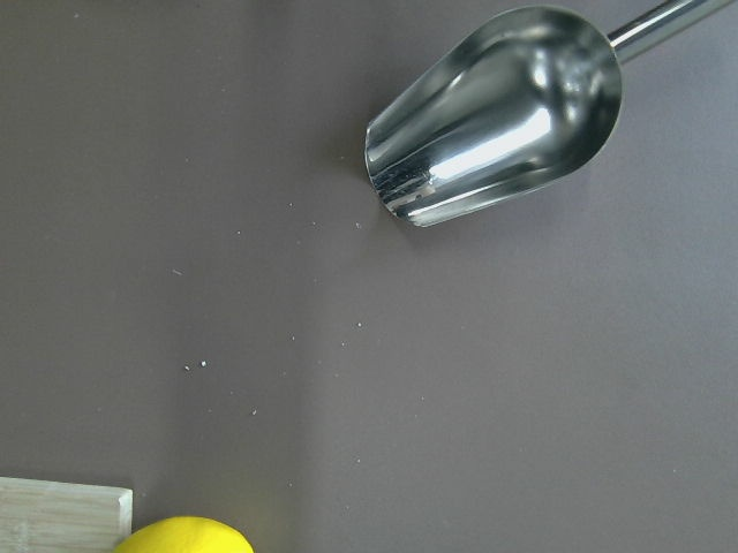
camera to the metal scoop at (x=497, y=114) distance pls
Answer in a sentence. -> From the lens, the metal scoop at (x=497, y=114) is about 31.2cm away.
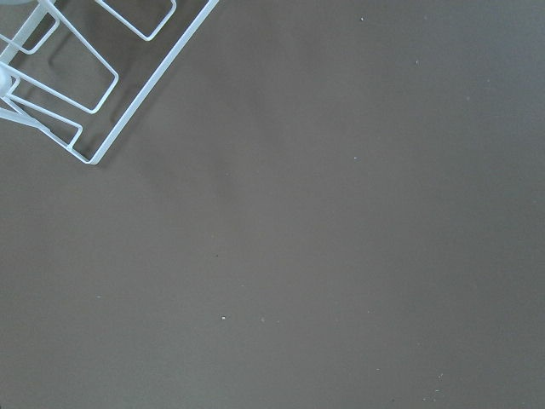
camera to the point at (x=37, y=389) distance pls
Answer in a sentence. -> From the lens, the point at (x=37, y=389) is about 39.0cm away.
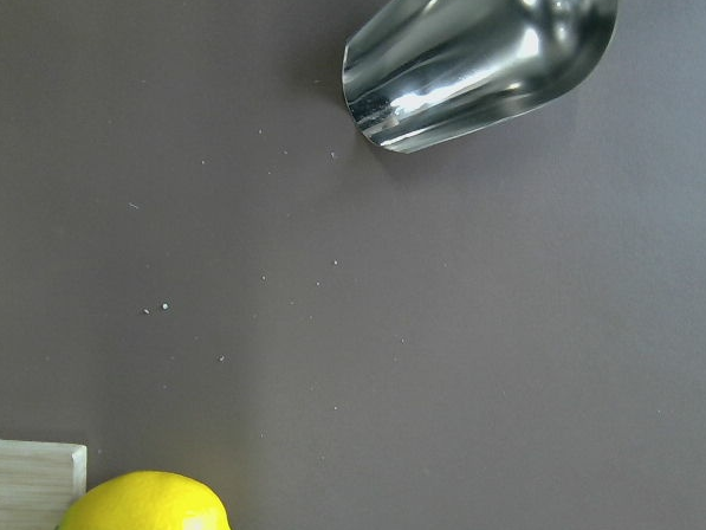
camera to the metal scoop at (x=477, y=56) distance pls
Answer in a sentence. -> From the lens, the metal scoop at (x=477, y=56) is about 30.3cm away.
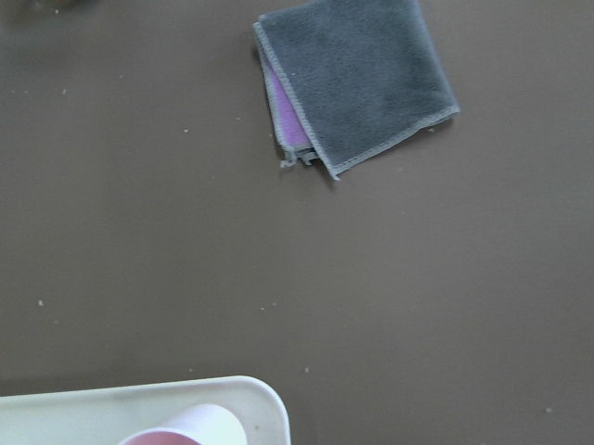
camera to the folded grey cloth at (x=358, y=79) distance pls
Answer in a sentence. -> From the lens, the folded grey cloth at (x=358, y=79) is about 31.9cm away.
